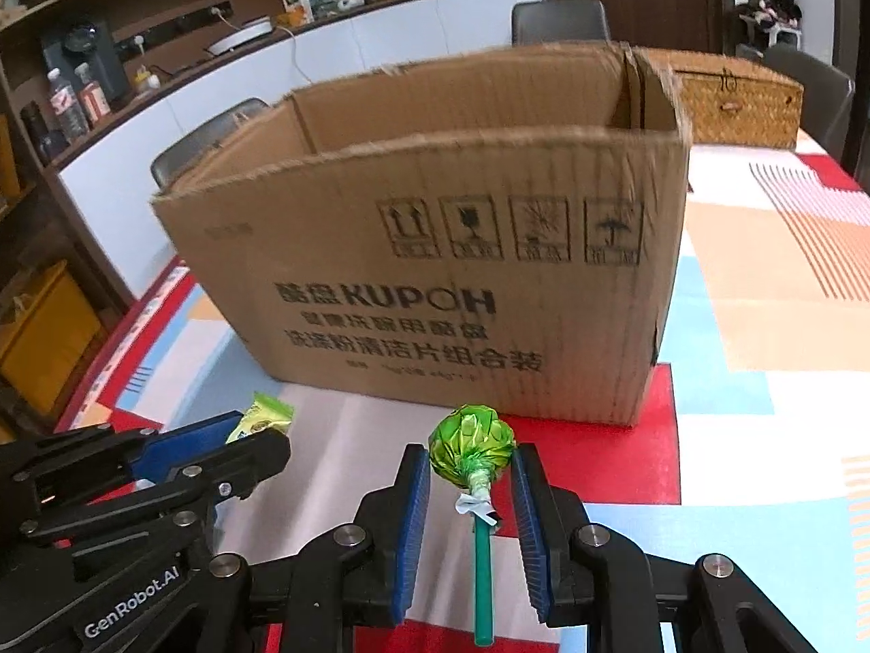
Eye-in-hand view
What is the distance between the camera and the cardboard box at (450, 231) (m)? In this image, the depth of the cardboard box at (450, 231) is roughly 0.130 m.
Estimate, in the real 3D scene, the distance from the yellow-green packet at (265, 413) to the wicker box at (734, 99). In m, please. The distance from the yellow-green packet at (265, 413) to the wicker box at (734, 99) is 0.538 m.
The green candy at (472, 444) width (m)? A gripper closing on the green candy at (472, 444) needs an opening of about 0.022 m.
